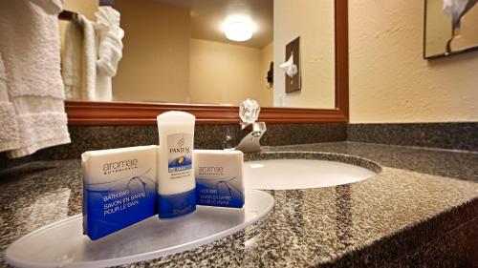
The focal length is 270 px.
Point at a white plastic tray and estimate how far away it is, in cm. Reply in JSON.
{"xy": [133, 237], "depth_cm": 21.8}
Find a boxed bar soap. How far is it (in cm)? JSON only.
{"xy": [118, 188], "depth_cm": 22.7}
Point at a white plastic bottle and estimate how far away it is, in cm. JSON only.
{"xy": [176, 164], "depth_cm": 24.9}
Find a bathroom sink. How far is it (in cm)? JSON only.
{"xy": [305, 170], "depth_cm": 61.4}
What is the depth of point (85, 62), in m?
0.584
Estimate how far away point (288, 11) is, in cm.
84.8
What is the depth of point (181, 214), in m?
0.249
